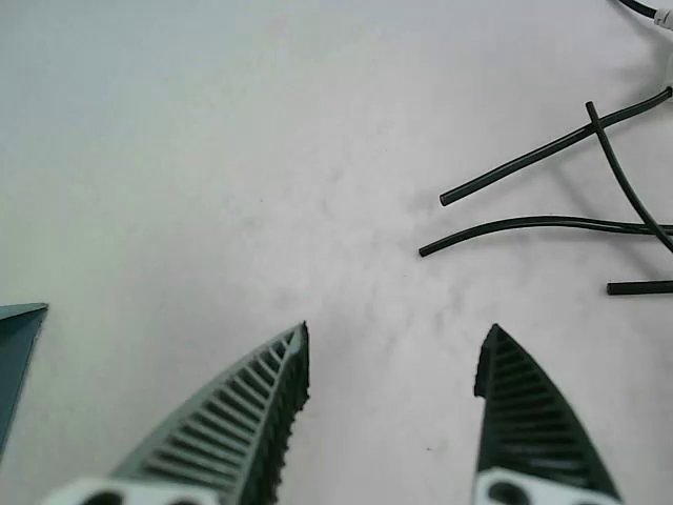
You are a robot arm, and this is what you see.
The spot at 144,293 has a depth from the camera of 21 cm.
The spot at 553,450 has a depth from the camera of 9 cm.
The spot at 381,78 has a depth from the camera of 24 cm.
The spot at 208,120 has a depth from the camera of 25 cm.
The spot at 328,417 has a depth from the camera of 18 cm.
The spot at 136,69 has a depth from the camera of 27 cm.
